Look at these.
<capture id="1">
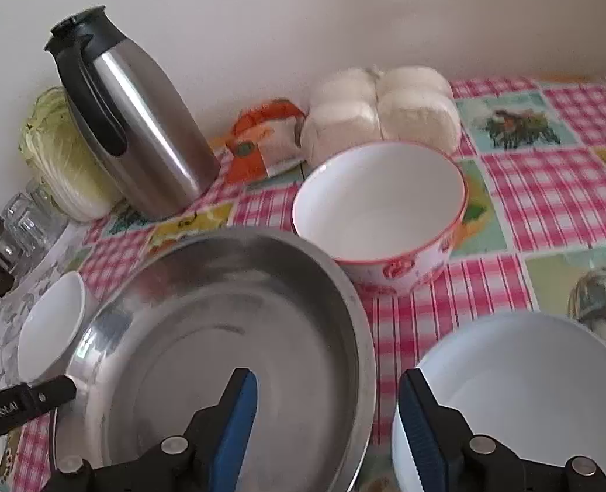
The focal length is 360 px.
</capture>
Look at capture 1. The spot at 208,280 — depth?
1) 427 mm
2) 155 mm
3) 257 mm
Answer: 3
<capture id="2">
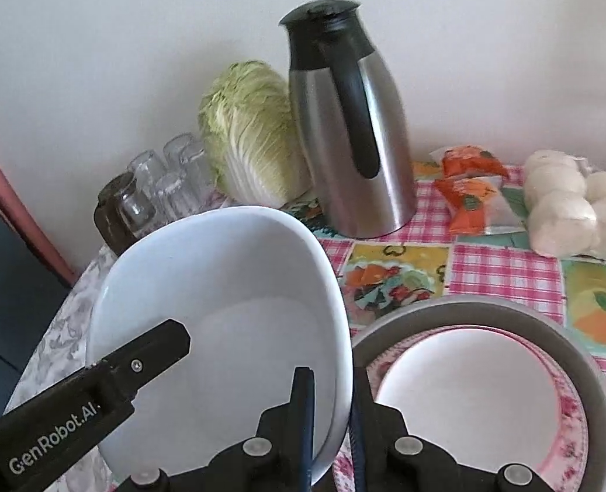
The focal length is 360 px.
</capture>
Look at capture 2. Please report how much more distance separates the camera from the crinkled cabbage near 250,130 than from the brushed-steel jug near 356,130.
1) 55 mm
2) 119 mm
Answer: 2
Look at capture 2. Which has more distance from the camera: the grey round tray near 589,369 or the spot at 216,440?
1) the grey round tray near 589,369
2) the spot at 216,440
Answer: 1
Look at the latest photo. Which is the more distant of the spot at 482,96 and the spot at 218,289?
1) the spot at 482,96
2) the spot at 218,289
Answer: 1
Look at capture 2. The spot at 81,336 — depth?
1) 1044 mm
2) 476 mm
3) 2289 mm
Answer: 2
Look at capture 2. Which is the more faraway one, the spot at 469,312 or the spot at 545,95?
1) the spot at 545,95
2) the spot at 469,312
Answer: 1
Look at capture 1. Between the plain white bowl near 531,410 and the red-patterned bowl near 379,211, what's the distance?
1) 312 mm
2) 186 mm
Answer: 2
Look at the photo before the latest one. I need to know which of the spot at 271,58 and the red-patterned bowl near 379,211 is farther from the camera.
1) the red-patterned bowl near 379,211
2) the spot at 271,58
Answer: 2
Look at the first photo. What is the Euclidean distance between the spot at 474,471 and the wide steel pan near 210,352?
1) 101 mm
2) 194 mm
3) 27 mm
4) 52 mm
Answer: 2
